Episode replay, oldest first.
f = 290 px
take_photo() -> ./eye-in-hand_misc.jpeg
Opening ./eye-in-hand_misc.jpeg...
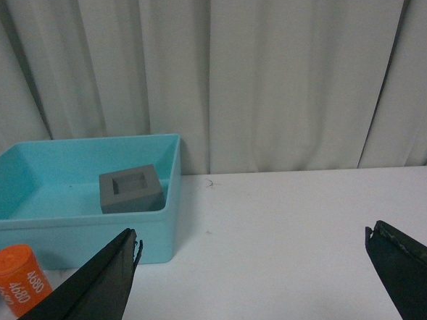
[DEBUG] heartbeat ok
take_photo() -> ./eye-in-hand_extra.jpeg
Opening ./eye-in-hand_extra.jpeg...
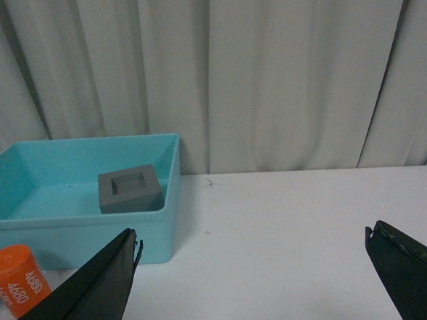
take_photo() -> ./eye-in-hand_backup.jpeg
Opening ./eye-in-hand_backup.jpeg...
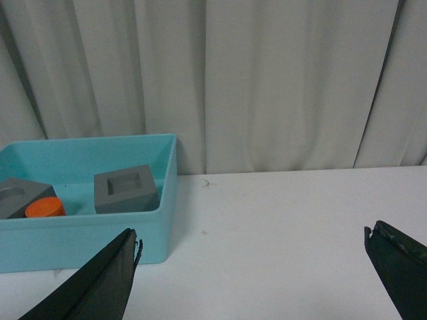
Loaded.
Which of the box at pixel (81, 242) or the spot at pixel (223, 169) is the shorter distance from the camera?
box at pixel (81, 242)
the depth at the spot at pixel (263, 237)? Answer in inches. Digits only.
17.9
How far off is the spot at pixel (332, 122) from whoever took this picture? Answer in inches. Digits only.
21.9
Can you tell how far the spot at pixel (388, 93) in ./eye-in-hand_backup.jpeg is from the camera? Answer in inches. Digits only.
20.3
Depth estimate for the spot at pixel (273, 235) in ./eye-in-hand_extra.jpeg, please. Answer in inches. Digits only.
18.0
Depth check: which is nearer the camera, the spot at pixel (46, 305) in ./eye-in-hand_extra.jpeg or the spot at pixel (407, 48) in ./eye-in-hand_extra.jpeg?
spot at pixel (46, 305) in ./eye-in-hand_extra.jpeg
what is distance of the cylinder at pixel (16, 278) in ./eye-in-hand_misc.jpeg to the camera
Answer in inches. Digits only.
12.5
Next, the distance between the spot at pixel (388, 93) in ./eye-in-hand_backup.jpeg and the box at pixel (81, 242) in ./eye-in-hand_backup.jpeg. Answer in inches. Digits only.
22.1
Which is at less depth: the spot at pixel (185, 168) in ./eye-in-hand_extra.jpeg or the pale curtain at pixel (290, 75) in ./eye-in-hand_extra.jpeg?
pale curtain at pixel (290, 75) in ./eye-in-hand_extra.jpeg
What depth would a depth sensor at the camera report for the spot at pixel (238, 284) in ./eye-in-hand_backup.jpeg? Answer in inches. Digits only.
15.0
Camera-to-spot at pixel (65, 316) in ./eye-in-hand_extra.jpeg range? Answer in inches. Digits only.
2.5
